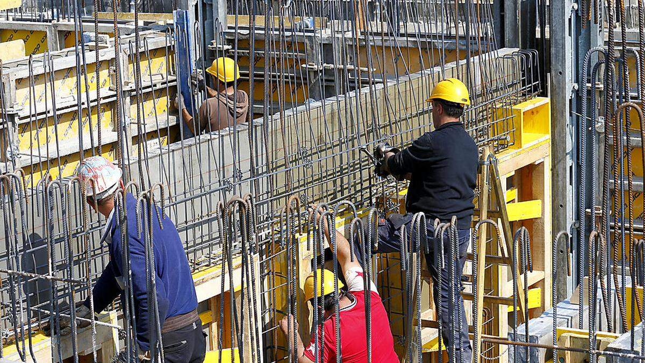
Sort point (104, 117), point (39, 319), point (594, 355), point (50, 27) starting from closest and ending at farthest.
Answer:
point (594, 355), point (39, 319), point (104, 117), point (50, 27)

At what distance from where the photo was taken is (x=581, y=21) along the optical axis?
19138 mm

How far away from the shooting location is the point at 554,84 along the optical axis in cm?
1935

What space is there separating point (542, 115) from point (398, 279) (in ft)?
10.5

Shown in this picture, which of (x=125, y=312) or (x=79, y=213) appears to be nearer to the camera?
(x=125, y=312)

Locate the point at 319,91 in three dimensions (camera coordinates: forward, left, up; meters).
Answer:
(21.34, 0.04, 0.95)

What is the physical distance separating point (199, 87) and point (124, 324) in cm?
1079

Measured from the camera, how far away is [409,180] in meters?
16.3

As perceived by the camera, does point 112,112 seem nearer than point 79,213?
No

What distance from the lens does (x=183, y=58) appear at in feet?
70.1

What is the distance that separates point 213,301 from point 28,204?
1775 millimetres

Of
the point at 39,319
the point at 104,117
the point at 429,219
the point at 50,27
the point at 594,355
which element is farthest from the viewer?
the point at 50,27

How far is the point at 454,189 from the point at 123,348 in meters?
2.87

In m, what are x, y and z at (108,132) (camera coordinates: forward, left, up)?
(19.00, 2.00, 0.46)

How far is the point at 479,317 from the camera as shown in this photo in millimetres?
13266

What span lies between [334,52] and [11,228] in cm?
504

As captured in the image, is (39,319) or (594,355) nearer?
(594,355)

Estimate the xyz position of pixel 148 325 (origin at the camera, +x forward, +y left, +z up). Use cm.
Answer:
(1109, 95, -79)

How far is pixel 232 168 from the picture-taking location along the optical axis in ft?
51.5

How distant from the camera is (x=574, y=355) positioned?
37.2 ft

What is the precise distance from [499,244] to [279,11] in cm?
275

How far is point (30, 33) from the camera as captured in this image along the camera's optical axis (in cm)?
2420

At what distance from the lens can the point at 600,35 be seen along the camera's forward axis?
19289mm
